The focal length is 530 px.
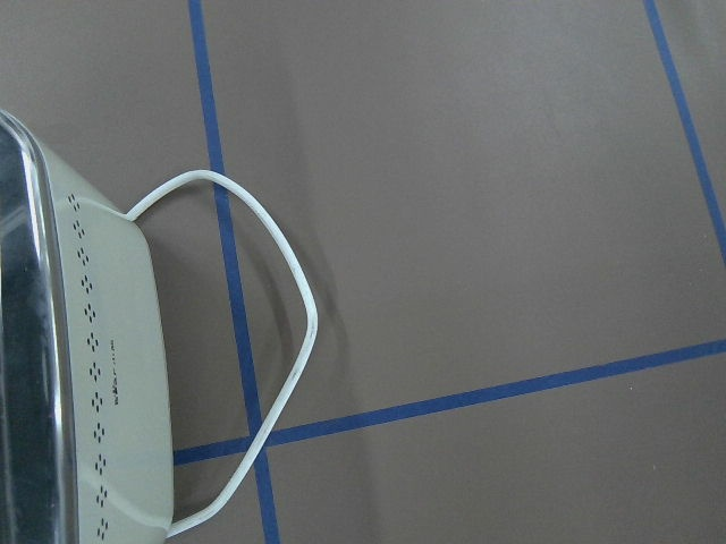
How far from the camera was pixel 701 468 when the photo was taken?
411 mm

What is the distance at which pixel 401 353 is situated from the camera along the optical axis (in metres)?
0.406

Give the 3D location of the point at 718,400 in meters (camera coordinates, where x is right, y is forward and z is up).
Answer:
(0.286, 0.421, -0.102)

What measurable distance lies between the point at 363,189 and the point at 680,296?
276mm

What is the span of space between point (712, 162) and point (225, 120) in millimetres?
420

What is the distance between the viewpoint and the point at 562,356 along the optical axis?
0.416m

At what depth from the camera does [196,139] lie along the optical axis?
1.380 ft

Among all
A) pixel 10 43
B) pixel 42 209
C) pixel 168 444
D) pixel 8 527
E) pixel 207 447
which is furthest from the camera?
pixel 10 43

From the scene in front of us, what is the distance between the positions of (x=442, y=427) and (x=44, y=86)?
16.19 inches

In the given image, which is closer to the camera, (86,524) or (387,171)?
(86,524)

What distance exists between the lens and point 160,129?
0.419 meters

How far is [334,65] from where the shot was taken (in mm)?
443

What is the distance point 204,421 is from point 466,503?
203mm

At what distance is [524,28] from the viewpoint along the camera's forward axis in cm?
46.6

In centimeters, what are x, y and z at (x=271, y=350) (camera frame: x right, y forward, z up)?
(-6.9, 39.7, -5.8)

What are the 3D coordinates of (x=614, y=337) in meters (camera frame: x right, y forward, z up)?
(0.202, 0.423, -0.051)

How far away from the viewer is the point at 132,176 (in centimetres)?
41.1

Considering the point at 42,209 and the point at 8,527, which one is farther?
the point at 42,209

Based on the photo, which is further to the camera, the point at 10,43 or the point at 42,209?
the point at 10,43

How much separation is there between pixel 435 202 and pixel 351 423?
18.7cm

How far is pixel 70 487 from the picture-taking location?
0.206 meters

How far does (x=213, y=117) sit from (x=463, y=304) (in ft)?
0.822

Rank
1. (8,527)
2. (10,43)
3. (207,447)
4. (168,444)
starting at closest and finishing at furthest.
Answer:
(8,527), (168,444), (207,447), (10,43)
